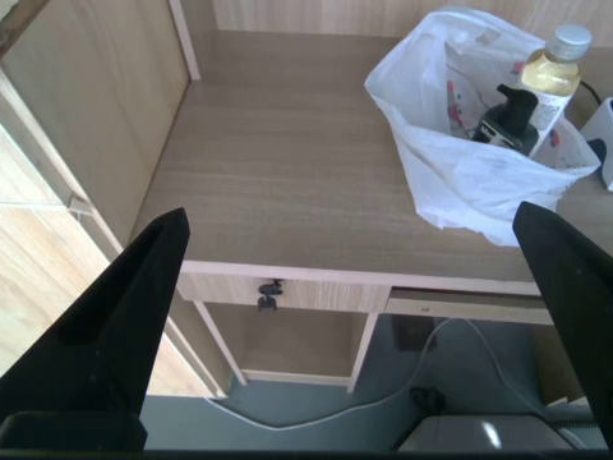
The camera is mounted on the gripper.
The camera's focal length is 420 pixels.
1. Give the depth of point (109, 326) relative to the camera. [metres]
0.086 metres
2. Estimate the distance from the camera to point (517, 382). [metres]
1.060 metres
3. How much more depth does point (249, 331) have than point (211, 79)? [metres]
0.369 metres
4. Estimate the distance from the camera to point (38, 45). [metres]
0.320 metres
5. Guess how far point (432, 138) is from the lens. [metres]
0.461 metres
6. What's the distance between point (109, 326) and point (517, 382)? [metres]
1.188 metres
